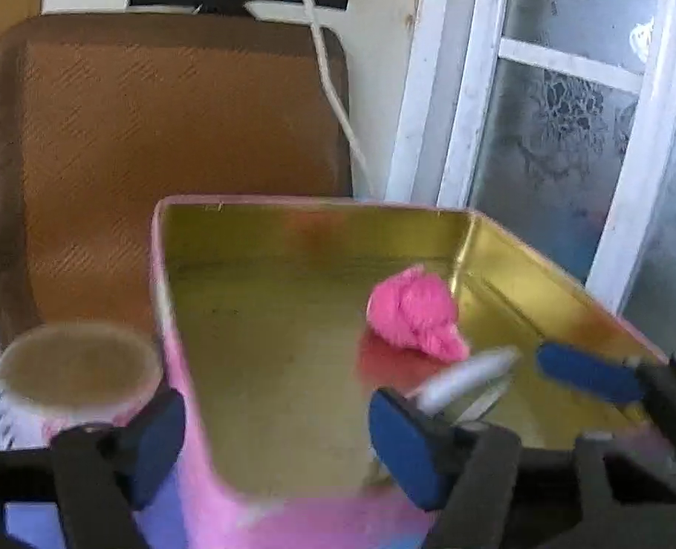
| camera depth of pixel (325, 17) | 52.7 centimeters |
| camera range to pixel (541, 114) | 55.2 centimeters |
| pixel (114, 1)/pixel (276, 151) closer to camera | pixel (114, 1) |
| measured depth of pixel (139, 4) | 40.8 centimeters |
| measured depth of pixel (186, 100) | 44.5 centimeters |
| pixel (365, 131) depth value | 62.2 centimeters |
